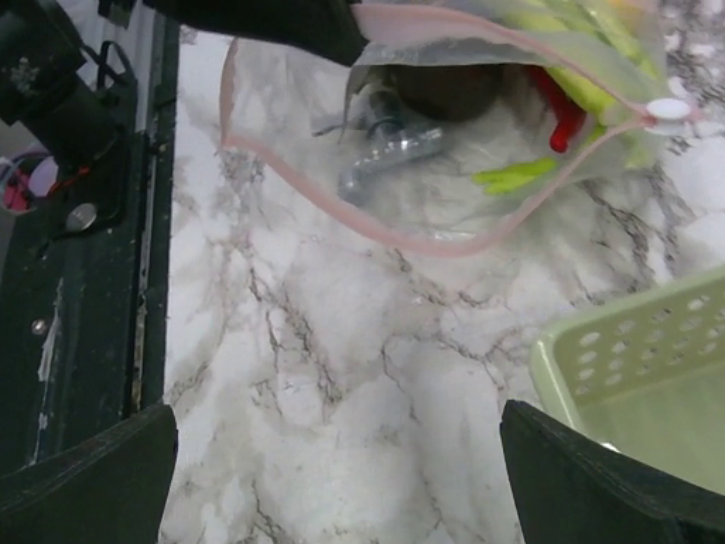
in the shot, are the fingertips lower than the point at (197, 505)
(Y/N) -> N
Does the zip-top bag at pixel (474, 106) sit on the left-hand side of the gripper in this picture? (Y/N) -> N
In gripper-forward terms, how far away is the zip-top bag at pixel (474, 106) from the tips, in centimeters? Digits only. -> 30.6
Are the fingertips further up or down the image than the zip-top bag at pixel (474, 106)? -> down
